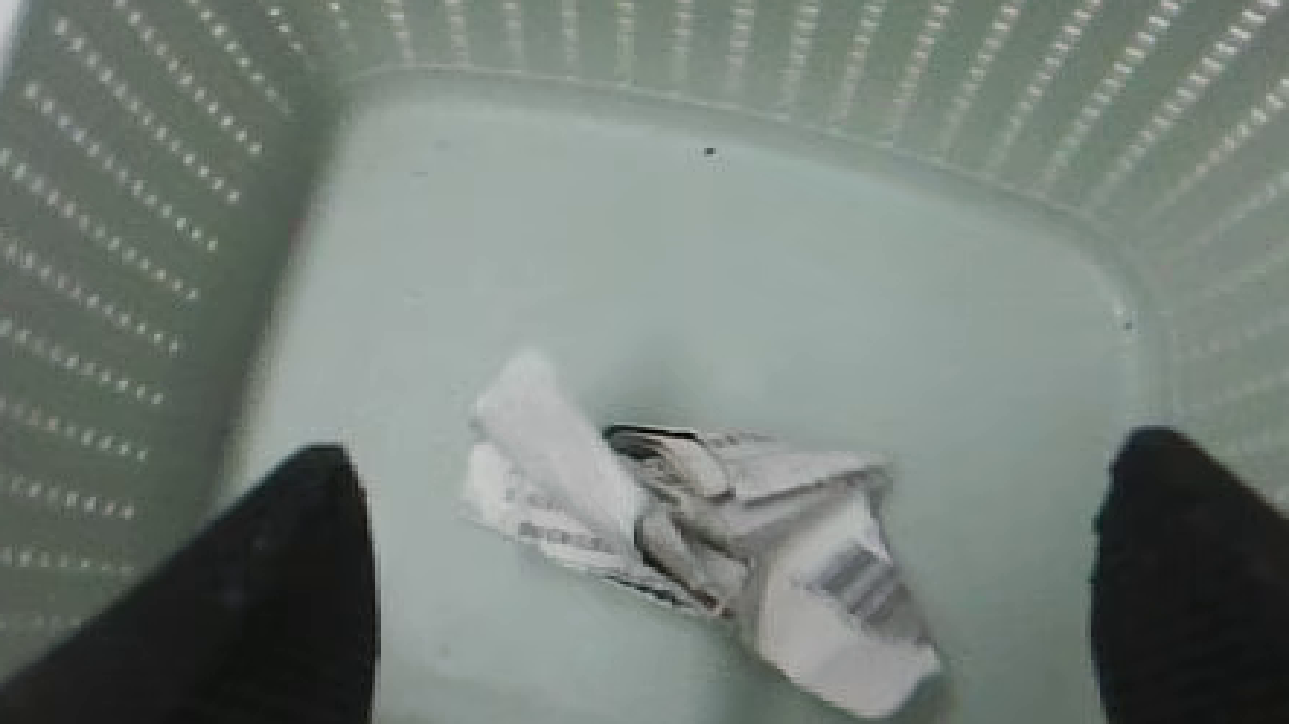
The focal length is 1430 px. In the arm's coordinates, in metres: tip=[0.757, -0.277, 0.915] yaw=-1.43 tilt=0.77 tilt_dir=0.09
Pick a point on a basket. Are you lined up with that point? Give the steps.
Basket: at (435, 50)
Going straight down, the gripper lands at: (697, 660)
Gap right in the image ≈ -0.047 m
Gap up in the image ≈ 0.104 m
Image right, in the arm's axes = (cos(yaw), sin(yaw)) = (cos(-1.43), sin(-1.43)) = (0.140, -0.990)
Image up, in the arm's axes = (-sin(yaw), cos(yaw)) = (0.990, 0.140)
Move = gap right × image right + gap up × image up = -0.047 × (0.140, -0.990) + 0.104 × (0.990, 0.140) = (0.096, 0.061) m
Target = tip + move = (0.757, -0.277) + (0.096, 0.061) = (0.853, -0.216) m
Distance to move = √(0.096² + 0.061²) = 0.114 m
Lined up (within 0.02 m)? 0.114 ≥ 0.02, so no
